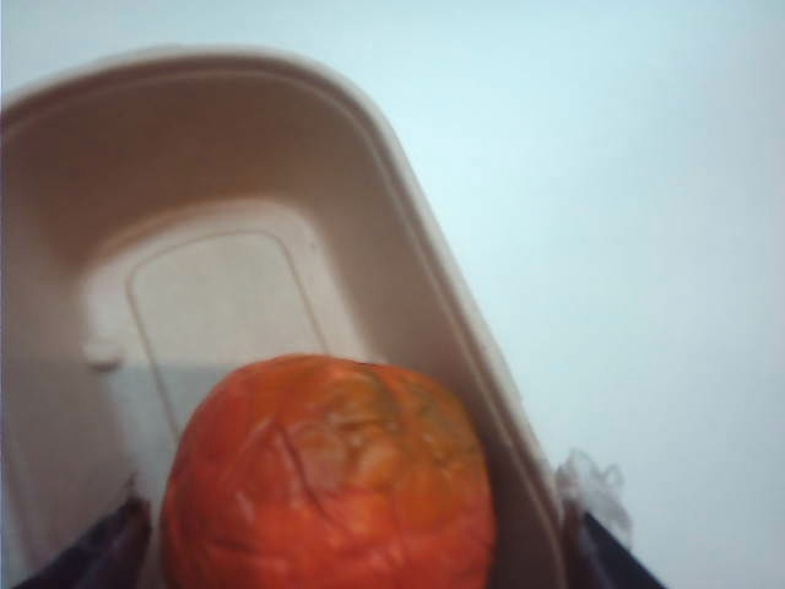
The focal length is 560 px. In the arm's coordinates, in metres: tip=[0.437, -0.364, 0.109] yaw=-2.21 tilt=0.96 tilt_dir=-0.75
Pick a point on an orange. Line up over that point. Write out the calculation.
Orange: at (328, 473)
Where the gripper would land: (348, 519)
Error right in the picture ~ -0.005 m
Error up in the picture ~ 0.006 m
Picture right, in the arm's axes = (cos(yaw), sin(yaw)) = (cos(-2.21), sin(-2.21)) = (-0.597, -0.803)
Picture up, in the arm's axes = (-sin(yaw), cos(yaw)) = (0.803, -0.597)
Move = error right * picture right + error up * picture up = -0.005 * (-0.597, -0.803) + 0.006 * (0.803, -0.597) = (0.008, 0.000) m
New position = tip + move = (0.437, -0.364) + (0.008, 0.000) = (0.445, -0.364) m
Distance to move = sqrt(0.008**2 + 0.000**2) = 0.008 m
Already lined up (within 0.02 m)? 0.008 < 0.02, so yes
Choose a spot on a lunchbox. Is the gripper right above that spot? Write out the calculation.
Lunchbox: at (454, 307)
Where the gripper would land: (348, 519)
Error right in the picture ~ 0.026 m
Error up in the picture ~ 0.053 m
Picture right, in the arm's axes = (cos(yaw), sin(yaw)) = (cos(-2.21), sin(-2.21)) = (-0.597, -0.803)
Picture up, in the arm's axes = (-sin(yaw), cos(yaw)) = (0.803, -0.597)
Move = error right * picture right + error up * picture up = 0.026 * (-0.597, -0.803) + 0.053 * (0.803, -0.597) = (0.027, -0.053) m
New position = tip + move = (0.437, -0.364) + (0.027, -0.053) = (0.464, -0.417) m
Distance to move = sqrt(0.027**2 + (-0.053)**2) = 0.059 m
Lined up (within 0.02 m)? 0.059 >= 0.02, so no
